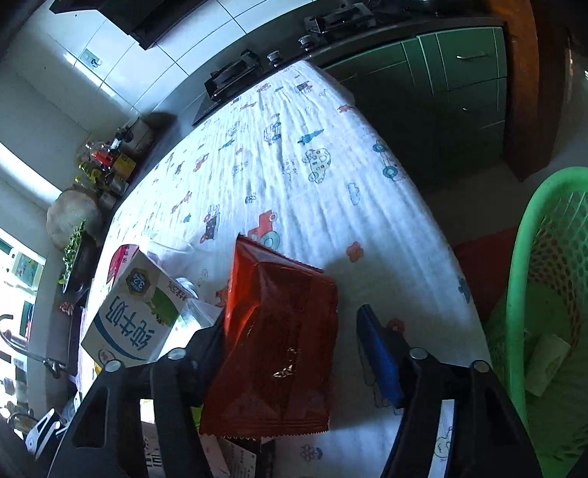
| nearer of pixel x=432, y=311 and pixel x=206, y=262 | pixel x=432, y=311 |
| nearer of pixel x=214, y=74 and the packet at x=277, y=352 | the packet at x=277, y=352 |
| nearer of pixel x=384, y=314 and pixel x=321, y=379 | pixel x=321, y=379 |
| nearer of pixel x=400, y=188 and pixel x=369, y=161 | pixel x=400, y=188 |
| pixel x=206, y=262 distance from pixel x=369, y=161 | 181 mm |
